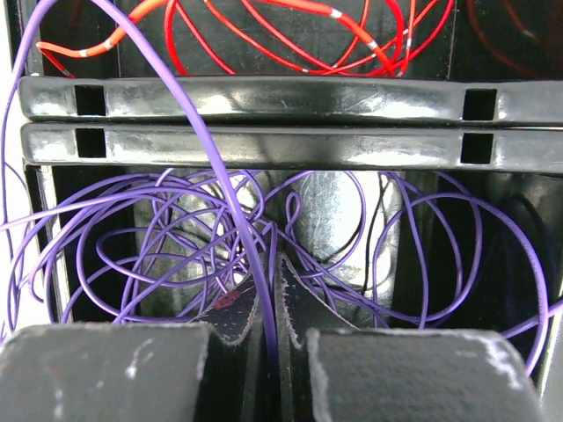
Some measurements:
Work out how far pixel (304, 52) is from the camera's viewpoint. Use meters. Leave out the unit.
0.136

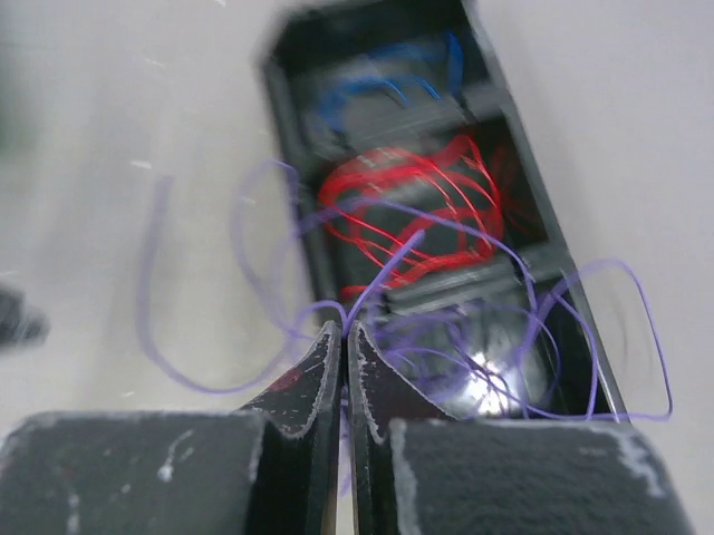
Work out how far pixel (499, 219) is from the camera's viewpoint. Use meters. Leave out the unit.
0.360

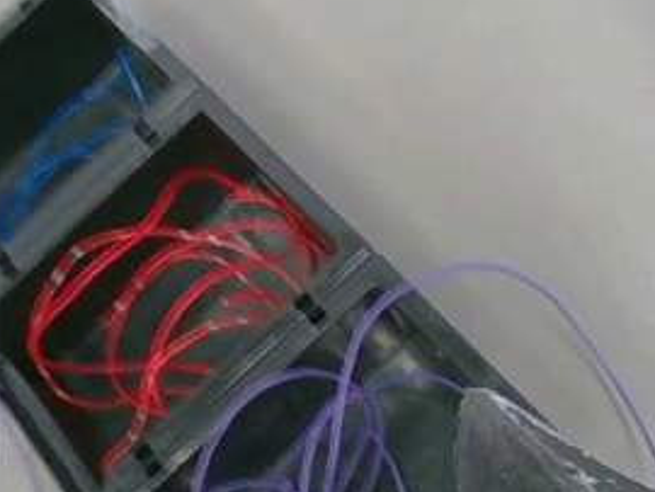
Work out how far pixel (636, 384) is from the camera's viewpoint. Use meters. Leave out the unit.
0.415

